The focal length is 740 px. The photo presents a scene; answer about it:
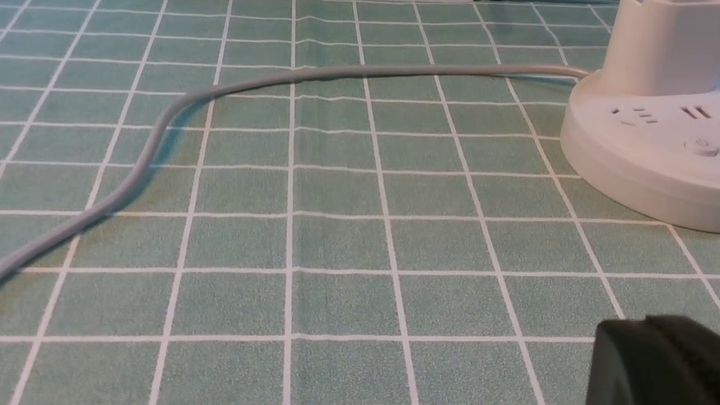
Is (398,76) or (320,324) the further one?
(398,76)

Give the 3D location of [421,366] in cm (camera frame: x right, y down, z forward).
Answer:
(2.5, 6.8, 30.8)

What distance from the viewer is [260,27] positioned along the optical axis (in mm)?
553

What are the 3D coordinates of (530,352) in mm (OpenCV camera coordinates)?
(72, 63, 316)

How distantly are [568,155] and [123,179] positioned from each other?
0.248m

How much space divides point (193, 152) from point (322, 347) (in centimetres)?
16.0

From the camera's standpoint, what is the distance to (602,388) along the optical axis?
112mm

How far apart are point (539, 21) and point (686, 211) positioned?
254mm

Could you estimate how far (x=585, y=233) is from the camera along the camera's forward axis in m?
0.381

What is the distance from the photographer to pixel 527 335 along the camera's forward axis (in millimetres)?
323

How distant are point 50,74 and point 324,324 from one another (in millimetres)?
278

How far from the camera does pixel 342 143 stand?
0.436 m

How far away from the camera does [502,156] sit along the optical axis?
1.421 feet

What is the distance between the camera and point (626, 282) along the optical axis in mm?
352

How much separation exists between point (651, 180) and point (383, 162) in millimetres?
142

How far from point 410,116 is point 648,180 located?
15.1 cm

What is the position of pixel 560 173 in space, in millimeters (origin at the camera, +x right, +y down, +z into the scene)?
(114, -17, 422)

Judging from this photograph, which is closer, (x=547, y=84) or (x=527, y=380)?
(x=527, y=380)

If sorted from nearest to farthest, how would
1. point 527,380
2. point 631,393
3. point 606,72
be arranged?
point 631,393, point 527,380, point 606,72

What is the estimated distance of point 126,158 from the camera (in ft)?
1.352

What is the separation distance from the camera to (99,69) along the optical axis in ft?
1.602

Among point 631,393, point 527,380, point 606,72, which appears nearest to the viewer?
point 631,393

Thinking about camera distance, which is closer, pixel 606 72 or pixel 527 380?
pixel 527 380
